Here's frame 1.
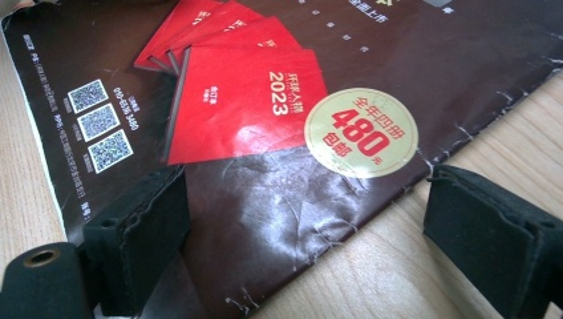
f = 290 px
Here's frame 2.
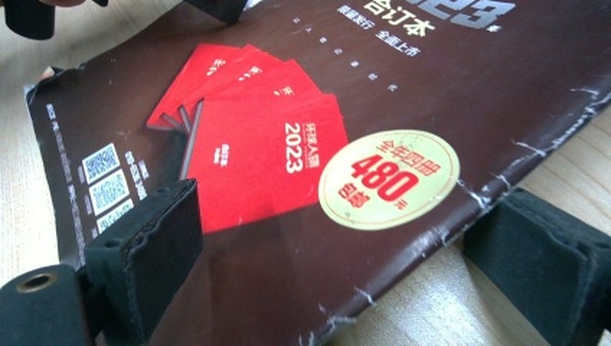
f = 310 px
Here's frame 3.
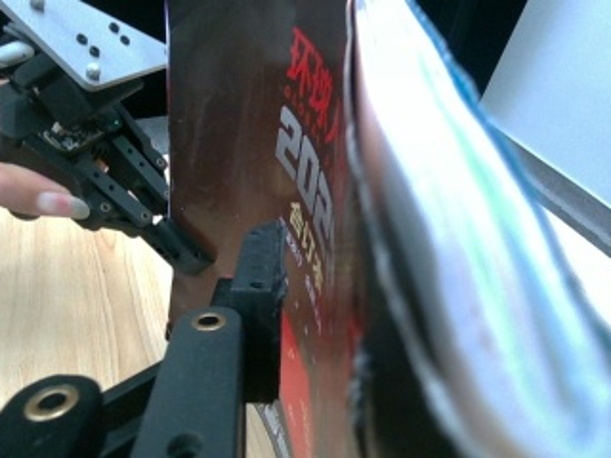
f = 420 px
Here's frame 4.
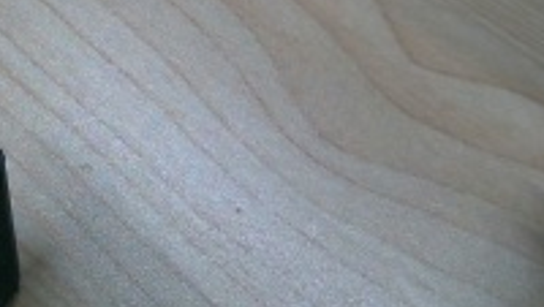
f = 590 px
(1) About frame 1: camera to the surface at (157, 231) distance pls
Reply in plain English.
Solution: 7 cm or so.
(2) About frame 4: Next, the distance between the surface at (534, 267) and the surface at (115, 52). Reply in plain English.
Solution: roughly 9 cm
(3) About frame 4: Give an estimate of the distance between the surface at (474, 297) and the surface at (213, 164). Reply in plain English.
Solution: Best guess: 5 cm.
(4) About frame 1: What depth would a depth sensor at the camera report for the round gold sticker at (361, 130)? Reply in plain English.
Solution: Its depth is about 11 cm.
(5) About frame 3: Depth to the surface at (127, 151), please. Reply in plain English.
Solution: I'd say 24 cm.
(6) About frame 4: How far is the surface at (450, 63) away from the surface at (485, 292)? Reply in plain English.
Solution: Approximately 4 cm.
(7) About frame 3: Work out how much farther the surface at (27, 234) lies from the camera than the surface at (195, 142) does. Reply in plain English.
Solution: 19 cm behind.
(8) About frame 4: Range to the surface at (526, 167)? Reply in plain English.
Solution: Looks like 11 cm.
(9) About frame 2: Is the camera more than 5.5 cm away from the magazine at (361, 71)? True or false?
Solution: true
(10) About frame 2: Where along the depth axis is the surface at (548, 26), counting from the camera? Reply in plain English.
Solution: Estimated at 12 cm.
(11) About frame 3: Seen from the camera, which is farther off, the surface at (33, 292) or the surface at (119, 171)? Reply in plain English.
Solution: The surface at (33, 292), it's more distant.
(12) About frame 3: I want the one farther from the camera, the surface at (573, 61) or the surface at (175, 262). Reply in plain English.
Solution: The surface at (573, 61) is further.
